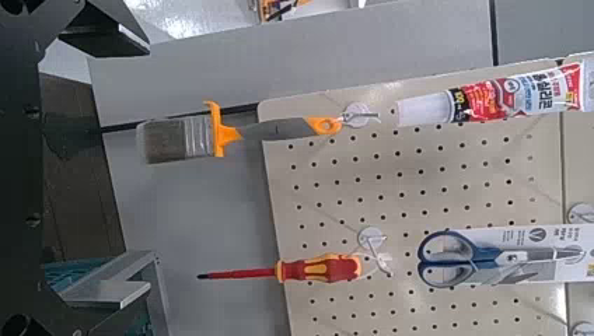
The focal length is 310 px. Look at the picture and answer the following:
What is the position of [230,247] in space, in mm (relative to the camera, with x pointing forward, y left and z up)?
(483, 109, -120)

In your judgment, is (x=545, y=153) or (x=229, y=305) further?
(x=229, y=305)

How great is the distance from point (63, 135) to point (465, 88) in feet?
1.677

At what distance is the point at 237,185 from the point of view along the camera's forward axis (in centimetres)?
46.9

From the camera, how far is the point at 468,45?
0.419m

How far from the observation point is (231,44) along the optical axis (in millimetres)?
446

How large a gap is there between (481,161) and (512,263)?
0.450 ft

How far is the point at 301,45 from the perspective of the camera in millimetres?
438

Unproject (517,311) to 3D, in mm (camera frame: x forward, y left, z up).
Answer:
(434, -315, -202)

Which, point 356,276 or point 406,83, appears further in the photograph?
point 406,83

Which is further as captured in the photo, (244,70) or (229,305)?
(229,305)

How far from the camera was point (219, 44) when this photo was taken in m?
0.447

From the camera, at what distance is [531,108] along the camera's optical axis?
0.311 meters

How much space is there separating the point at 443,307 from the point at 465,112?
0.292 m

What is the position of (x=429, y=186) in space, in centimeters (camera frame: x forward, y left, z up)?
(42.0, -18.1, -2.1)

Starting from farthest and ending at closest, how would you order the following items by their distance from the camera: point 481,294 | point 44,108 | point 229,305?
point 229,305 → point 481,294 → point 44,108

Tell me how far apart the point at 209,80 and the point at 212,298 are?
0.350 metres

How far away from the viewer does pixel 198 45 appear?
0.450 meters

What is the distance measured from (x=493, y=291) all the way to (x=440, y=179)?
0.183 meters

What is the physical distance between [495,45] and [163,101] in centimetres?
49.4

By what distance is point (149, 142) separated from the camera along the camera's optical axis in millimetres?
347

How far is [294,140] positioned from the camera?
1.398 feet

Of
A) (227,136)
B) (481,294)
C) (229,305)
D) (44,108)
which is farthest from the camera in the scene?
(229,305)
